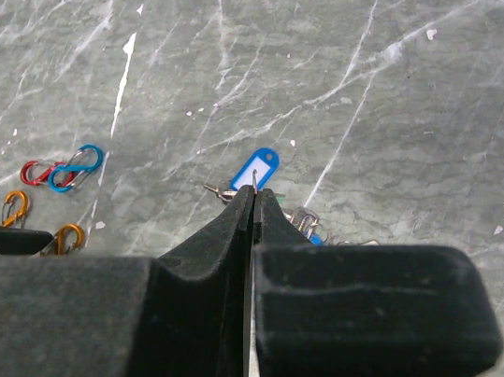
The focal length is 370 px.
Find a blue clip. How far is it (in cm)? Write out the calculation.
Pixel: (81, 170)
Edges: (51, 189), (99, 149)
Apparent size = √((99 − 51)² + (189 − 149)²) = 62 px
Real size ≈ 5.3 cm
Distance = focal length × real size ÷ apparent size = 370 × 5.3 ÷ 62 = 31.6 cm
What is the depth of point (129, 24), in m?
0.34
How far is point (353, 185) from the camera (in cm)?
28.2
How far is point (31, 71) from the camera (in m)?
0.35
